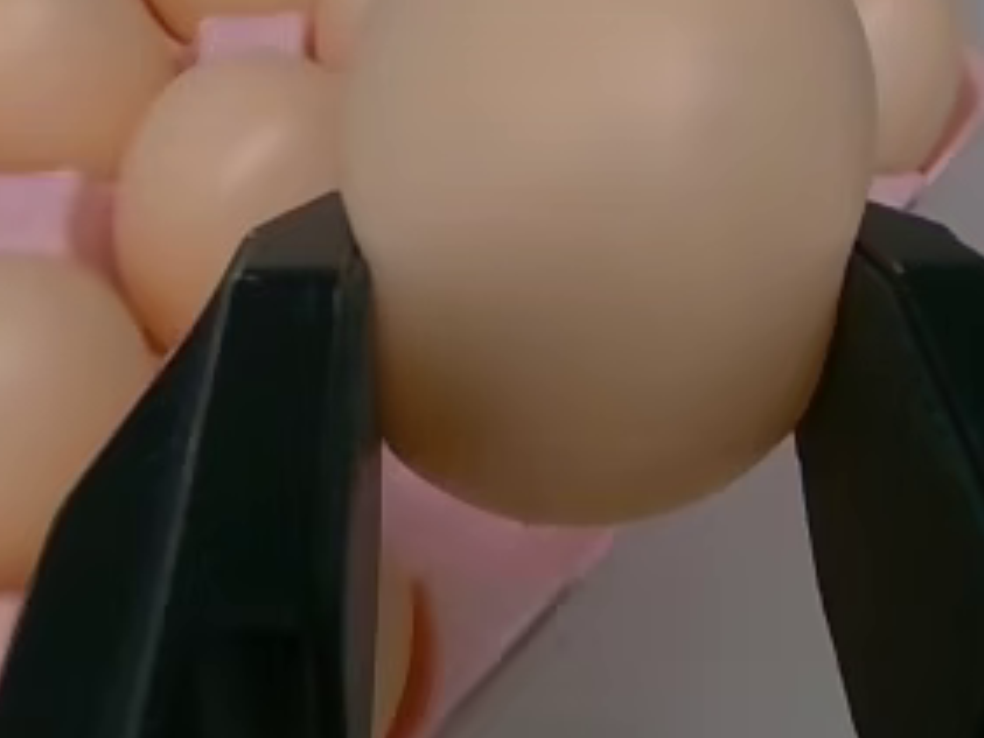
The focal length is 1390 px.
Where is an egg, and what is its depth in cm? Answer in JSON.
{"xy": [607, 180], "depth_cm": 8.3}
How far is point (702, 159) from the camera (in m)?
0.08
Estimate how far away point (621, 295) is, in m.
0.08
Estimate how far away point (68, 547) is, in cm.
7.0
